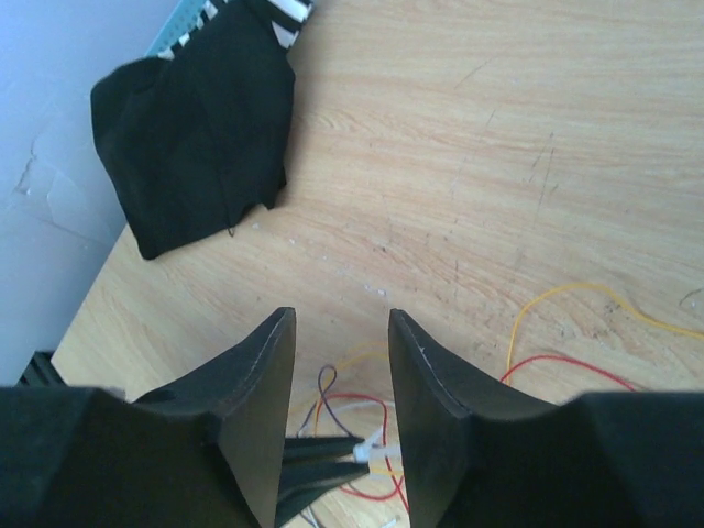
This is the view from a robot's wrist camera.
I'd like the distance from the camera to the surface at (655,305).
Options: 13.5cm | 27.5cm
27.5cm
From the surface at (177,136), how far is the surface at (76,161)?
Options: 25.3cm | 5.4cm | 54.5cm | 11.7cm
25.3cm
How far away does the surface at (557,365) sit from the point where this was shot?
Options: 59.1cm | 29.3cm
29.3cm
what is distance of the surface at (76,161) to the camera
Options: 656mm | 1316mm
656mm
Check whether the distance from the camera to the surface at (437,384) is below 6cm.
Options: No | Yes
No
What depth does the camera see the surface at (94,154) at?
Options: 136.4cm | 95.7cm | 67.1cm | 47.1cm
67.1cm
